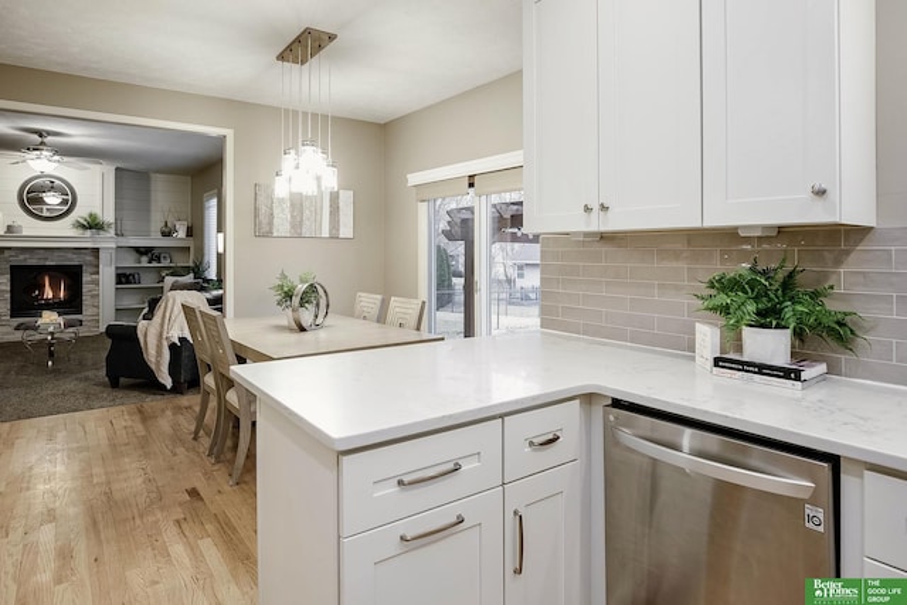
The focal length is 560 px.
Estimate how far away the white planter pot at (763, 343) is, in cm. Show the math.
Edges: (741, 345), (791, 345)
Actual size ≈ 13.8 cm
Size in pixels = 791 - 741 = 50 px
Depth = focal length * actual size / size in pixels = 560 * 13.8 / 50 = 154.6 cm
